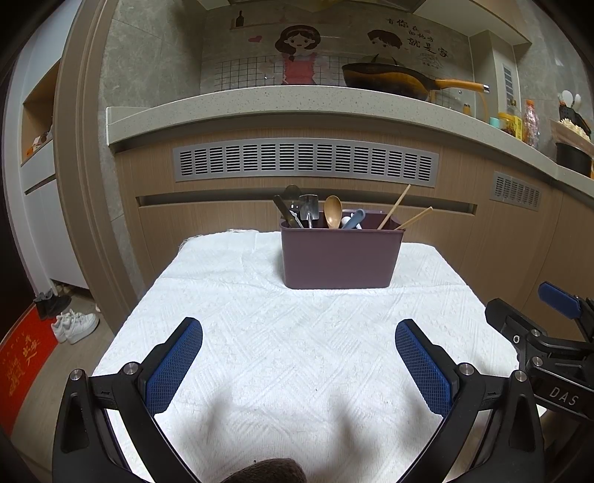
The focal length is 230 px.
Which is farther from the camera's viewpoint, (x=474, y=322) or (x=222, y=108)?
(x=222, y=108)

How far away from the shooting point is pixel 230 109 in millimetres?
356

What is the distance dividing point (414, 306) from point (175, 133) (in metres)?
0.566

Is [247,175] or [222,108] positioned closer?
[222,108]

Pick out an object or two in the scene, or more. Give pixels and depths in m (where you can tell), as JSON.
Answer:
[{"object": "kitchen counter", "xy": [297, 102], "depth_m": 0.350}, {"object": "orange handle", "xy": [461, 85]}]

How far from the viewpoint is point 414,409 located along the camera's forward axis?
0.168m

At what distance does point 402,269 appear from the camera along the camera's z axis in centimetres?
39.7

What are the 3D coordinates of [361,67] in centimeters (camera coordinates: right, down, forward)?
(18.3, -53.1, 48.4)

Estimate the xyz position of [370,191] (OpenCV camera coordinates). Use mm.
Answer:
(154, -126, 457)

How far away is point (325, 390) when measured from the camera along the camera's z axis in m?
0.201

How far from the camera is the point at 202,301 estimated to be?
0.317 meters

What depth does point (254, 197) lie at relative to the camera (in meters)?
0.475

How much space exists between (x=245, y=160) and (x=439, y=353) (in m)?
0.449

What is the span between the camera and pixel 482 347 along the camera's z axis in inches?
8.58

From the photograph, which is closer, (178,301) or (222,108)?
(178,301)

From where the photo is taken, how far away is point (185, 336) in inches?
3.44

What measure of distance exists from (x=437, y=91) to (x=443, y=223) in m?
0.781

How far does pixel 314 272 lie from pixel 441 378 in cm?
27.8
